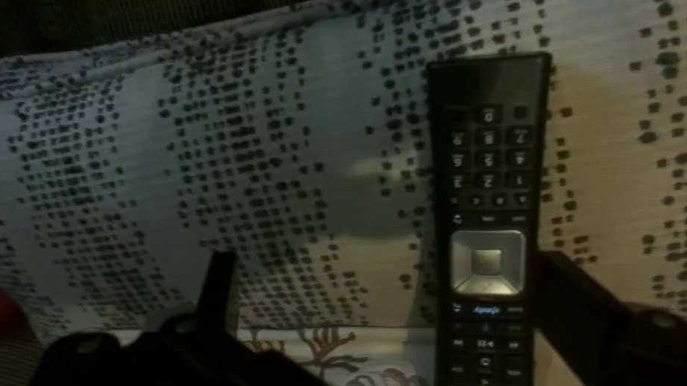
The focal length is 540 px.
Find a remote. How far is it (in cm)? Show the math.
Pixel: (489, 174)
Edges: (433, 221), (538, 221)
Apparent size = 538 - 433 = 105 px
Real size ≈ 4.7 cm
Distance = focal length * real size / apparent size = 540 * 4.7 / 105 = 24.2 cm
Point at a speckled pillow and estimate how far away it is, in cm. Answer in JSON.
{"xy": [252, 142], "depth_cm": 29.1}
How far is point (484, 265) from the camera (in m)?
0.261
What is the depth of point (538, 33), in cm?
24.1
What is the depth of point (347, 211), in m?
0.286
